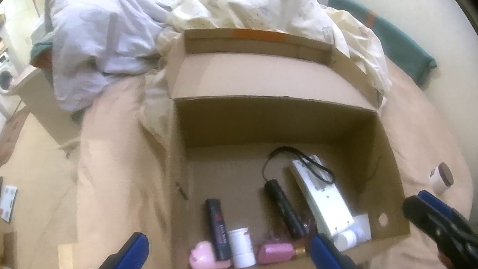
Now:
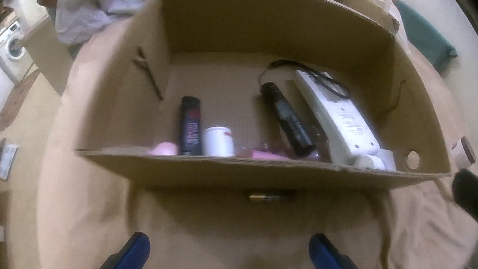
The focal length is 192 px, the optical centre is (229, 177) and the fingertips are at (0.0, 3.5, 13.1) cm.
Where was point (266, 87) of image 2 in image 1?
[269, 185]
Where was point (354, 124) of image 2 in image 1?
[335, 208]
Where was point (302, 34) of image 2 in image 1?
[297, 127]
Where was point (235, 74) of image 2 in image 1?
[243, 169]
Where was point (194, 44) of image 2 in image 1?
[205, 141]
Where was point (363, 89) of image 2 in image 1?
[345, 156]
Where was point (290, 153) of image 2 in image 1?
[289, 238]
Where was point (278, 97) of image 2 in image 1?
[279, 195]
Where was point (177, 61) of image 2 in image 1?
[192, 157]
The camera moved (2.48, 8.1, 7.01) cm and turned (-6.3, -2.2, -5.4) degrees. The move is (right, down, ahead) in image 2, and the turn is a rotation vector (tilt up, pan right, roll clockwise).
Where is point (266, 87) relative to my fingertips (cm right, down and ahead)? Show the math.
In image 1: (269, 185)
Lens distortion: too large to triangulate
Depth by eye ≈ 17.9 cm
Right of the camera ≈ 3.8 cm
Down from the camera ≈ -9.2 cm
From the fingertips = (right, down, depth) - fingertips = (3.8, -9.2, 17.9) - (0.0, 3.5, 13.1) = (3.8, -12.7, 4.8) cm
Is that point where the fingertips would close? no
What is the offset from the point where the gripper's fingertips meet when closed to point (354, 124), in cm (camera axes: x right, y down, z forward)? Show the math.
In image 1: (335, 208)
Lens distortion: too large to triangulate
Depth by eye ≈ 15.1 cm
Right of the camera ≈ 12.0 cm
Down from the camera ≈ -5.1 cm
From the fingertips = (right, down, depth) - fingertips = (12.0, -5.1, 15.1) - (0.0, 3.5, 13.1) = (12.0, -8.6, 2.0) cm
Is that point where the fingertips would close? no
